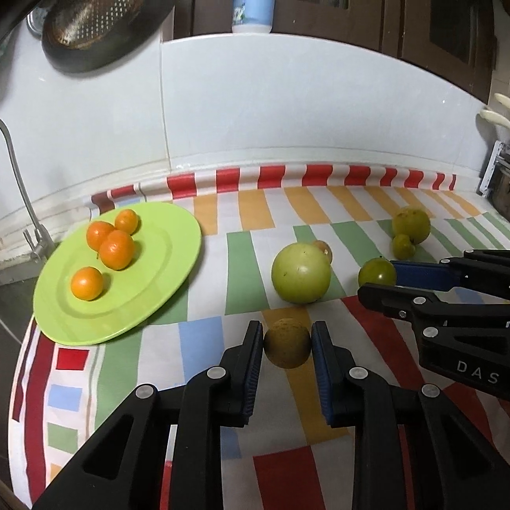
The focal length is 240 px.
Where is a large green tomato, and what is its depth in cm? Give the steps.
Location: (301, 270)
Endpoints: (301, 243), (301, 303)
Size in the image = 303 − 243 = 60 px
Actual size ≈ 4.8 cm
Depth = focal length × actual size ÷ size in the image = 240 × 4.8 ÷ 60 = 19.2 cm
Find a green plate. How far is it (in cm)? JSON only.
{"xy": [168, 238], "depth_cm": 24.6}
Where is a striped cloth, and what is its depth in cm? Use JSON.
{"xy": [253, 211], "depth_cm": 30.7}
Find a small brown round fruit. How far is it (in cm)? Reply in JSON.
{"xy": [286, 340], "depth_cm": 11.3}
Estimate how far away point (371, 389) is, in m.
0.067
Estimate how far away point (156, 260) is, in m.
0.225
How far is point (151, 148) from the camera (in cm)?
28.6
